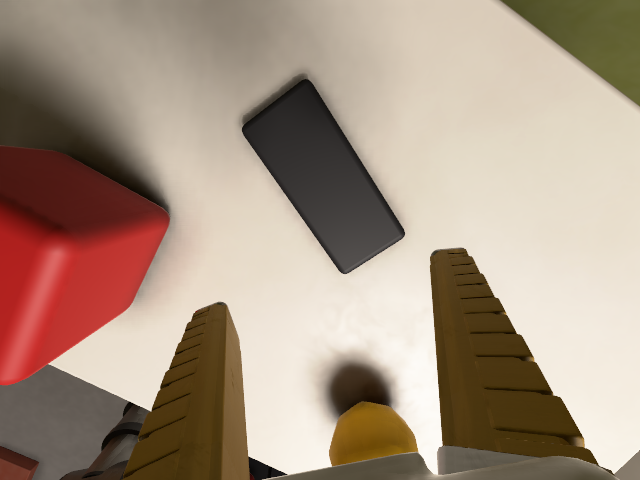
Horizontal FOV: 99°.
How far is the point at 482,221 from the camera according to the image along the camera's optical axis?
0.286m

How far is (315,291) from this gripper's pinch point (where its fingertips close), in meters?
0.142

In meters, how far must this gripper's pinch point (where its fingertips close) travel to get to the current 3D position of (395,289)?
0.160

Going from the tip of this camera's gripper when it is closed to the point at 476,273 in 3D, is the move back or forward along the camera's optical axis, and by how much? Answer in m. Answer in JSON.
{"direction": "back", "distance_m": 0.050}

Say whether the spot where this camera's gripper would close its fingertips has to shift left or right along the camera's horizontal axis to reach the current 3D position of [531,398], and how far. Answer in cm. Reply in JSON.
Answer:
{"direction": "right", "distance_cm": 3.7}

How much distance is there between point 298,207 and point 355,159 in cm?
7.1

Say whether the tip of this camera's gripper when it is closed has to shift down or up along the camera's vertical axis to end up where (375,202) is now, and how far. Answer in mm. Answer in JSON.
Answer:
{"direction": "up", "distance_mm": 71}

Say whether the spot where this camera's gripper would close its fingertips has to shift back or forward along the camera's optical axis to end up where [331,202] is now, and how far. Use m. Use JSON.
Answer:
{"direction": "forward", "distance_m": 0.102}

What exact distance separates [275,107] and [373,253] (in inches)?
6.60

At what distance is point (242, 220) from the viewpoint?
0.286 m

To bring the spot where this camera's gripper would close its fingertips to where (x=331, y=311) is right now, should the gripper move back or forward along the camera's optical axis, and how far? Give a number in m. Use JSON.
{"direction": "forward", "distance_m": 0.145}

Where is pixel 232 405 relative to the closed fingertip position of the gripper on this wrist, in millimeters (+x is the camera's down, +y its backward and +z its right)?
(21, 72, -36)

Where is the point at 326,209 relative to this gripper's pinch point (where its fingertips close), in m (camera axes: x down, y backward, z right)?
(-0.065, -0.104, 0.000)

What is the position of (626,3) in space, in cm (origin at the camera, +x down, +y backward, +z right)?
(-49.3, -56.8, 63.9)

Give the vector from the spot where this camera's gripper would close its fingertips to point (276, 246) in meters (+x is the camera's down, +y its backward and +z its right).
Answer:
(-0.028, -0.128, -0.053)

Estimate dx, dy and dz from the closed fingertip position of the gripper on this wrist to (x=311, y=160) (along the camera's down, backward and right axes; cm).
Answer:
(-11.0, -9.4, -1.4)

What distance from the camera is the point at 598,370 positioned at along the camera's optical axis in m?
0.326

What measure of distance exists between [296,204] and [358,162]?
2.83 inches

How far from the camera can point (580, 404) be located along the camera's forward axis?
33.7cm

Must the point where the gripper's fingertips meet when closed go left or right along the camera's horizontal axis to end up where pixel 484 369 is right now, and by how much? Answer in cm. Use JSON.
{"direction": "right", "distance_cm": 3.4}
